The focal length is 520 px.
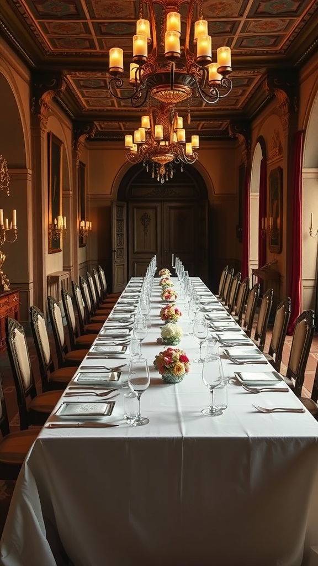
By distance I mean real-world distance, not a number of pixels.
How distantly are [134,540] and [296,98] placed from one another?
7.06m

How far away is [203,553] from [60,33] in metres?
6.22

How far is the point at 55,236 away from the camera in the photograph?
9.18 m

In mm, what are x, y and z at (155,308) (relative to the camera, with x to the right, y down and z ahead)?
(-33, 269, 5605)

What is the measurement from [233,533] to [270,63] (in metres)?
6.88

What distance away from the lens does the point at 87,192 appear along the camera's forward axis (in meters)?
12.9

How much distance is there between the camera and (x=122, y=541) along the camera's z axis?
205cm

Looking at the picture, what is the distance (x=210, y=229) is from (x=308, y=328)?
9304 millimetres

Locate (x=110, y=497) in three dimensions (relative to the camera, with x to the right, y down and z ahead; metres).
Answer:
(-0.19, 0.84, 2.06)

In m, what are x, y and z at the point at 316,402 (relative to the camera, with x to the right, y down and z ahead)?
(1.00, 0.76, 3.30)

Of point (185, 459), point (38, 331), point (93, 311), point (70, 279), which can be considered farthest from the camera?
point (70, 279)

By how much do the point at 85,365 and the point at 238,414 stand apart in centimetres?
119

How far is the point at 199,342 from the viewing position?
3.77 meters

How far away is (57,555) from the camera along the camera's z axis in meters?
2.15

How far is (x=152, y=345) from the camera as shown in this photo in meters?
3.78

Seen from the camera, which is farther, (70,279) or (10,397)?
(70,279)

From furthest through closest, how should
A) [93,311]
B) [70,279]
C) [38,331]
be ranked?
[70,279] > [93,311] > [38,331]

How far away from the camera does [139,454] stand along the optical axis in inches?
80.0

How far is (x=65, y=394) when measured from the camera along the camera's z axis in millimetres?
2596

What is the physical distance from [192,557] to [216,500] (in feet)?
0.82

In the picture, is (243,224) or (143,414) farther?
(243,224)

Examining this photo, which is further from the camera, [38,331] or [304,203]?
[304,203]

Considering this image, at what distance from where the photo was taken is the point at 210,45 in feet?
12.4
